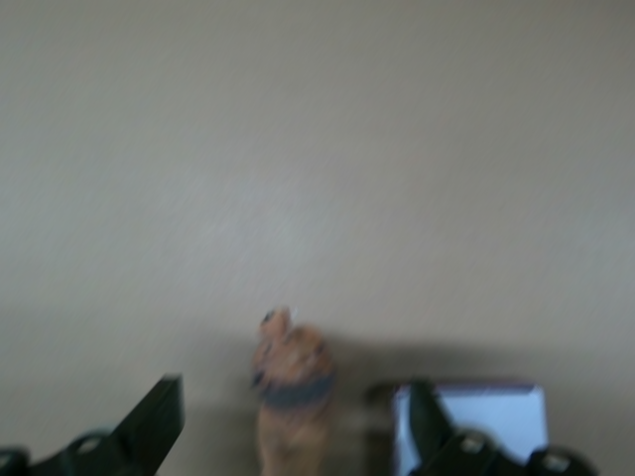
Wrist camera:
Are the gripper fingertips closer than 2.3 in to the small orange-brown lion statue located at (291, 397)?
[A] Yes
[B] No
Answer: [A] Yes
